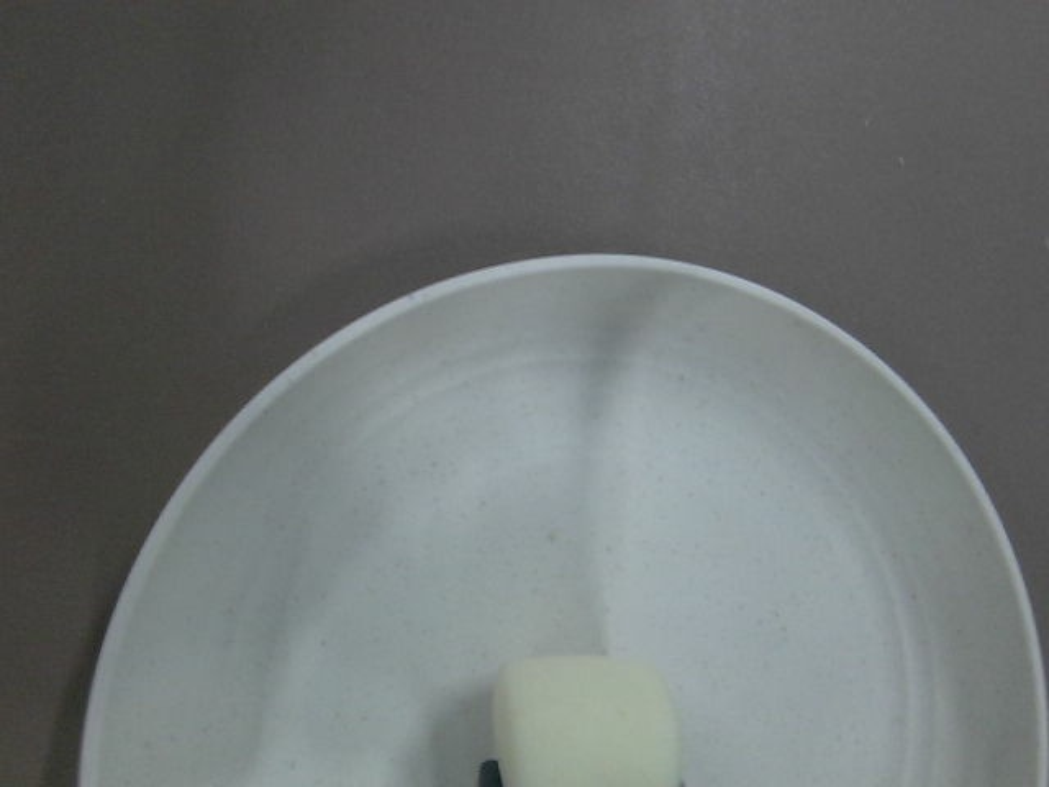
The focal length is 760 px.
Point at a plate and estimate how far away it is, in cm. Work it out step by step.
Pixel: (635, 458)
Edge pixels: (158, 521), (999, 521)
Span in the image = 999 − 158 = 841 px
Physical span ≈ 18.1 cm
Depth = focal length × physical span / span in the image = 760 × 18.1 / 841 = 16.4 cm
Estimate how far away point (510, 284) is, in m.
0.16
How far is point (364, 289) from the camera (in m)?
0.18
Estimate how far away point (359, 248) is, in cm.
17.8
